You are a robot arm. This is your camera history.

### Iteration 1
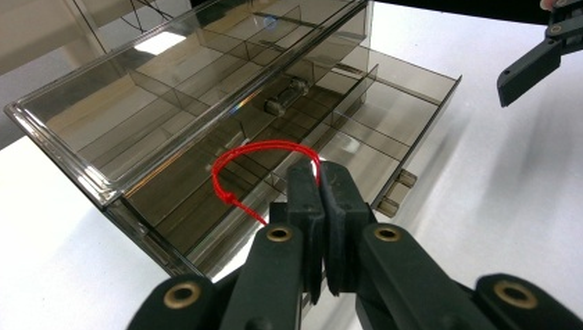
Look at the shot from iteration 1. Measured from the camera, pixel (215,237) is 0.200 m away.

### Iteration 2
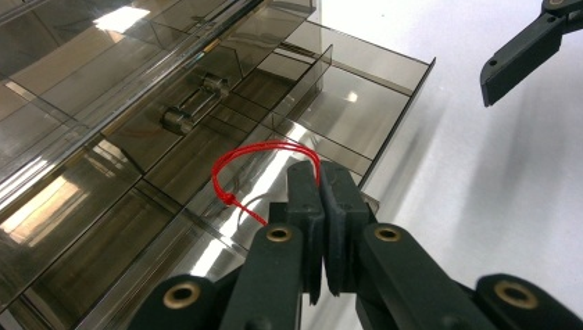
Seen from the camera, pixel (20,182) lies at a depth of 0.095 m.
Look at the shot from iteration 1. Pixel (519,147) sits 0.256 m from the camera.
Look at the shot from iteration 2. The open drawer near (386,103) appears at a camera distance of 0.248 m.
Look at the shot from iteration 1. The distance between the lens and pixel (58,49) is 1.314 m.
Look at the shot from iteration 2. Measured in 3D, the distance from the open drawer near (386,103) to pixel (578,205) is 0.139 m.
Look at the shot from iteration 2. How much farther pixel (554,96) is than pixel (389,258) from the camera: 0.174 m.
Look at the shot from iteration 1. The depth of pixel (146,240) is 0.152 m.
